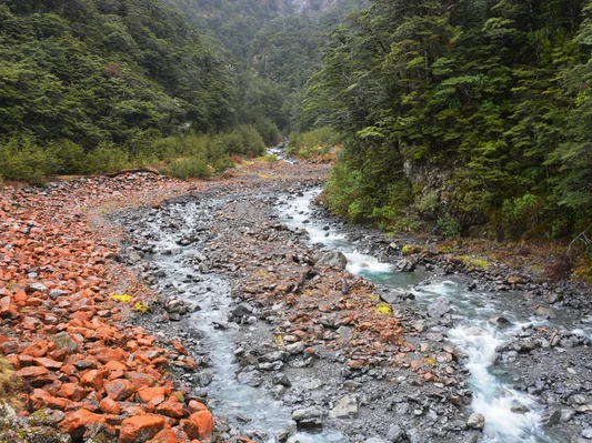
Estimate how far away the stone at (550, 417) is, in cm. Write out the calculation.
Edge pixels: (542, 416), (561, 416)
Actual size ≈ 29.8 cm
Size in pixels = 561 - 542 = 19 px
Focal length ≈ 380 px
Distance = focal length * actual size / size in pixels = 380 * 29.8 / 19 = 596.0 cm
